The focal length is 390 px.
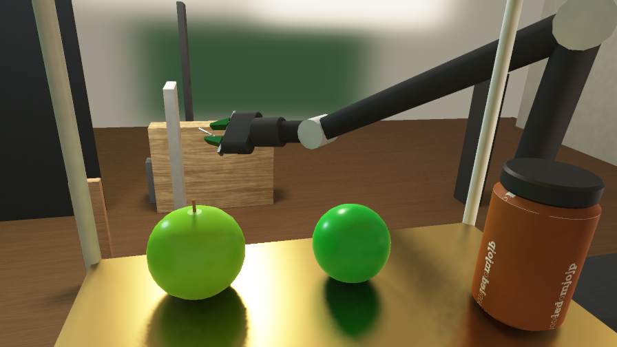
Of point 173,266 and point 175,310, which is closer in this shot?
point 173,266

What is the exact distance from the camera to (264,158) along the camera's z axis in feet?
8.404

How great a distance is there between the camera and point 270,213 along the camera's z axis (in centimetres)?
258.0

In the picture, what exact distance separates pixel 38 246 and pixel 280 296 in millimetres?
2326

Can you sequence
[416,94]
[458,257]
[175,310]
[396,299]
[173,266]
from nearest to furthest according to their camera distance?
[173,266], [175,310], [396,299], [458,257], [416,94]

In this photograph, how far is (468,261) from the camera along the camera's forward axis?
0.371 meters

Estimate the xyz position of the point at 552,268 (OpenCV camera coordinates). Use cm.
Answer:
(16.5, 6.4, 26.0)

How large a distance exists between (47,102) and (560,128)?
98.71 inches

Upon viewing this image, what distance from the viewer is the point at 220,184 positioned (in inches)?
100.39

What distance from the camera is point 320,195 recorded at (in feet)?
9.459

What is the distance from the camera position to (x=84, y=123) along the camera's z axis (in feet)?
7.433

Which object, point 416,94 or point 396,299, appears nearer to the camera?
point 396,299

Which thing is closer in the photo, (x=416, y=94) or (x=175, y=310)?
(x=175, y=310)

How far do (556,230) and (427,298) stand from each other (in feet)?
0.371

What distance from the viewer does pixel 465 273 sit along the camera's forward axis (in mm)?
352

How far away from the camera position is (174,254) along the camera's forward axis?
271 millimetres

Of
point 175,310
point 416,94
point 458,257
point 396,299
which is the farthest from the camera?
point 416,94

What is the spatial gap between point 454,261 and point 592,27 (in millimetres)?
262

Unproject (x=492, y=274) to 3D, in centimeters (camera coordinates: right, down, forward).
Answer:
(13.7, 7.5, 28.7)

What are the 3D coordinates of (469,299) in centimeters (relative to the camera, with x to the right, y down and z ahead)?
(13.3, 10.4, 31.7)

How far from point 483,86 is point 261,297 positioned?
2632 mm

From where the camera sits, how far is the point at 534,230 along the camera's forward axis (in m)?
0.257

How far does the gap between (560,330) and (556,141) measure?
224 millimetres
